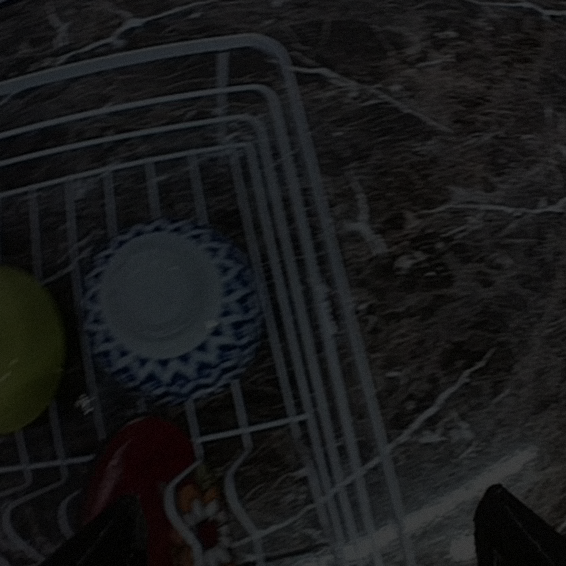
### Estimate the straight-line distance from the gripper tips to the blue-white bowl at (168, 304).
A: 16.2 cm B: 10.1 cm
A

